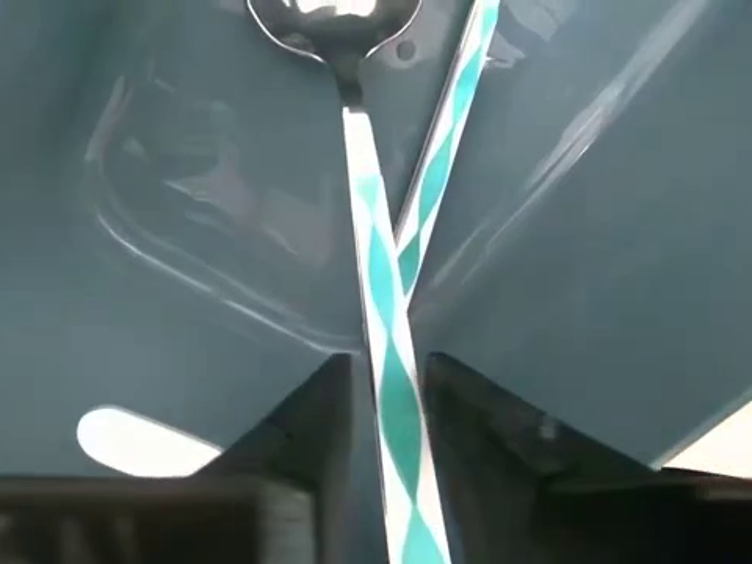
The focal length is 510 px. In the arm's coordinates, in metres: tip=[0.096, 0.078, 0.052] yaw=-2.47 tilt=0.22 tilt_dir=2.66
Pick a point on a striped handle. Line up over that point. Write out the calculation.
Striped handle: at (426, 188)
Where the gripper would land: (385, 371)
Offset right in the picture ≈ 0.019 m
Offset up in the picture ≈ 0.021 m
Picture right, in the arm's axes = (cos(yaw), sin(yaw)) = (cos(-2.47), sin(-2.47)) = (-0.783, -0.622)
Picture up, in the arm's axes = (-sin(yaw), cos(yaw)) = (0.622, -0.783)
Move = offset right · picture right + offset up · picture up = 0.019 · (-0.783, -0.622) + 0.021 · (0.622, -0.783) = (-0.002, -0.028) m
Target = tip + move = (0.096, 0.078) + (-0.002, -0.028) = (0.094, 0.050) m
Distance to move = √((-0.002)² + (-0.028)²) = 0.028 m
Lined up before moving (within 0.02 m)? 0.028 ≥ 0.02, so no
